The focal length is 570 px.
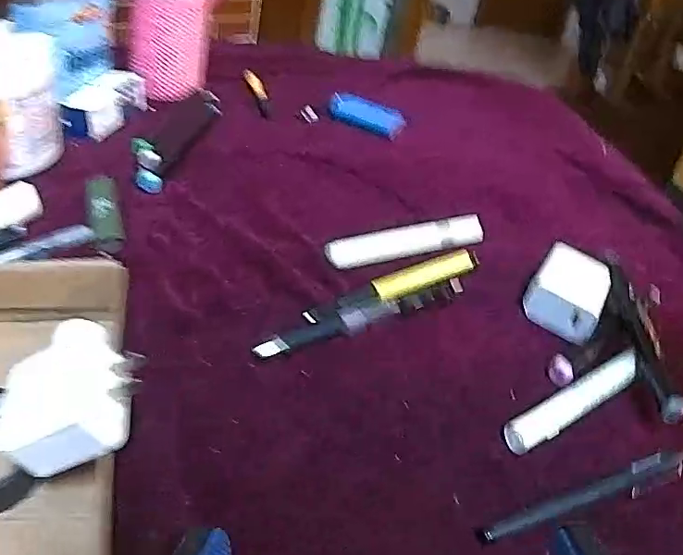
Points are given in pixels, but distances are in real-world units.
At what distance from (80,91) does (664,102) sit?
10.856ft

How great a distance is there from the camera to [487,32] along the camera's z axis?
4.41 metres

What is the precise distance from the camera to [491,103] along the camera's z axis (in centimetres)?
68.6

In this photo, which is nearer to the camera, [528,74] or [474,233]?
[474,233]

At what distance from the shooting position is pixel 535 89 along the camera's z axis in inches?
31.03

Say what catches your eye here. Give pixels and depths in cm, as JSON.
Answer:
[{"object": "white cube", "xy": [566, 303], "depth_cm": 33.6}, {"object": "yellow utility knife", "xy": [372, 308], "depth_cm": 32.9}, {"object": "pink knitted cup", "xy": [168, 35], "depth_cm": 50.2}, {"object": "black pen", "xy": [580, 498], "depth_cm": 24.5}, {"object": "white charger", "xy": [67, 396], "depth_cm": 19.5}]

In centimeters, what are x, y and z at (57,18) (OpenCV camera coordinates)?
(-24.9, -23.7, 42.1)

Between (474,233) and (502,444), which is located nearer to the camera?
(502,444)

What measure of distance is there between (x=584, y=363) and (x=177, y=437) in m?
0.24

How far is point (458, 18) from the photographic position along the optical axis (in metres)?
4.45

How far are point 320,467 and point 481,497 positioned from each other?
0.252ft

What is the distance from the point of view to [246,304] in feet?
1.07

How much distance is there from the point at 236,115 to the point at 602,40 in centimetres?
305.2

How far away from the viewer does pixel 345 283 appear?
1.161ft

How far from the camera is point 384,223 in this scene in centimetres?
41.7

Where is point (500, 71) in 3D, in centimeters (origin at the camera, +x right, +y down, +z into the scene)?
(100.3, -139.2, 349.5)

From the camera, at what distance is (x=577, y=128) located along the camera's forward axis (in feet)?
2.24

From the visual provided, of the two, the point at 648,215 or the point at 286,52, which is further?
the point at 286,52
